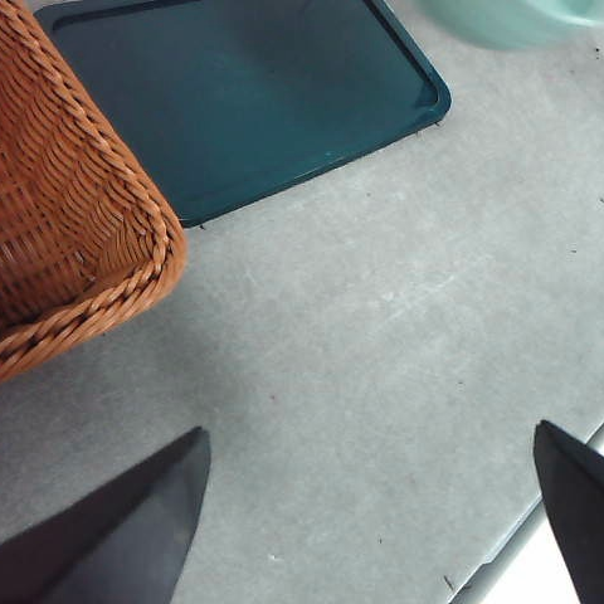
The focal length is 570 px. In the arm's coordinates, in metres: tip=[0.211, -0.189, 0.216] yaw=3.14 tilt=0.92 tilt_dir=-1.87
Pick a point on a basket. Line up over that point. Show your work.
Basket: pixel (83, 242)
Spot straight below the gripper: (237, 543)
Offset right in the picture ≈ -0.097 m
Offset up in the picture ≈ 0.137 m
Picture right, in the arm's axes = (cos(yaw), sin(yaw)) = (cos(3.14), sin(3.14)) = (-1.000, 0.002)
Picture up, in the arm's axes = (-sin(yaw), cos(yaw)) = (-0.002, -1.000)
Move = offset right × picture right + offset up × picture up = -0.097 × (-1.000, 0.002) + 0.137 × (-0.002, -1.000) = (0.097, -0.137) m
New position = tip + move = (0.211, -0.189) + (0.097, -0.137) = (0.308, -0.326) m
Length of the move = √(0.097² + (-0.137)²) = 0.168 m
Lined up to begin with (within 0.02 m)? 0.168 ≥ 0.02, so no
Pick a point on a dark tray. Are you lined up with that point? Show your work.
Dark tray: pixel (237, 100)
Spot straight below the gripper: (237, 543)
Offset right in the picture ≈ -0.034 m
Offset up in the picture ≈ 0.272 m
Picture right, in the arm's axes = (cos(yaw), sin(yaw)) = (cos(3.14), sin(3.14)) = (-1.000, 0.002)
Picture up, in the arm's axes = (-sin(yaw), cos(yaw)) = (-0.002, -1.000)
Move = offset right × picture right + offset up × picture up = -0.034 × (-1.000, 0.002) + 0.272 × (-0.002, -1.000) = (0.033, -0.272) m
New position = tip + move = (0.211, -0.189) + (0.033, -0.272) = (0.244, -0.461) m
Length of the move = √(0.033² + (-0.272)²) = 0.274 m
Lined up (within 0.02 m)? 0.274 ≥ 0.02, so no
